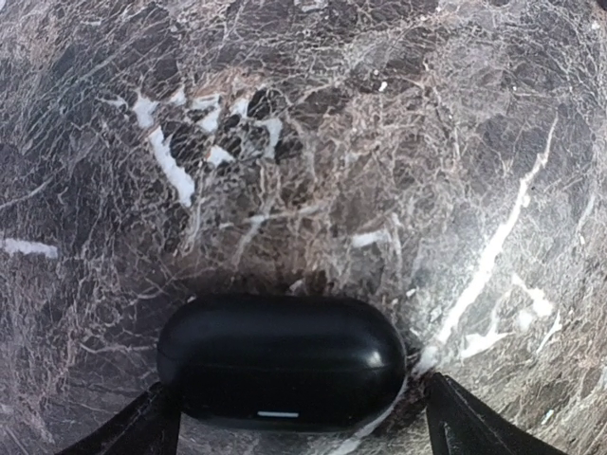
the black egg-shaped charging case at 251,362 in-plane gripper correction - Left by 1.3 centimetres and up by 2.6 centimetres
